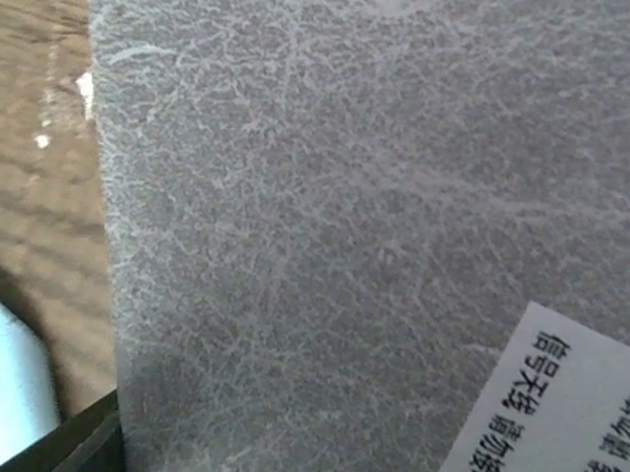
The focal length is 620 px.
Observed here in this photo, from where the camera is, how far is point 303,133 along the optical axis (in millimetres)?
67

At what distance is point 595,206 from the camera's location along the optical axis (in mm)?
62

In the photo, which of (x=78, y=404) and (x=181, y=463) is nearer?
(x=181, y=463)

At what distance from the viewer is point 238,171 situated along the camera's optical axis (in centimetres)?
6.9

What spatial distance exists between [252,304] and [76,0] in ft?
0.310

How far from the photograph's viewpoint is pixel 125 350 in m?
0.076

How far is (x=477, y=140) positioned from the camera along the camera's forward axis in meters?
0.063

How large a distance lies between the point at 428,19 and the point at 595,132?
0.82 inches

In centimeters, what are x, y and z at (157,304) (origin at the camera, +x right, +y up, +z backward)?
(-1.8, -0.8, -7.4)

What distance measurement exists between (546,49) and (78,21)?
108mm

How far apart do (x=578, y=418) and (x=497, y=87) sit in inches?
1.45

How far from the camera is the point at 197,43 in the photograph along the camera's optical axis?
0.221ft

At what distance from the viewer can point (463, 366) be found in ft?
0.221

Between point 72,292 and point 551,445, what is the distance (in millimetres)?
121

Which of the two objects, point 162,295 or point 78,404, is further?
point 78,404

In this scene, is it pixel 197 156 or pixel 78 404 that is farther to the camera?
pixel 78 404

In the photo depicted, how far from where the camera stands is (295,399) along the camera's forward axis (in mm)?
72

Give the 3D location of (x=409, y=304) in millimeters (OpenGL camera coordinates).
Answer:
(10, -7, -68)

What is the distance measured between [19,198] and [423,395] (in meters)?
0.121

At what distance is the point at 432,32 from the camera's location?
0.062 m

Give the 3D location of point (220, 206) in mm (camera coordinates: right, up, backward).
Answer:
(-10, 3, -70)
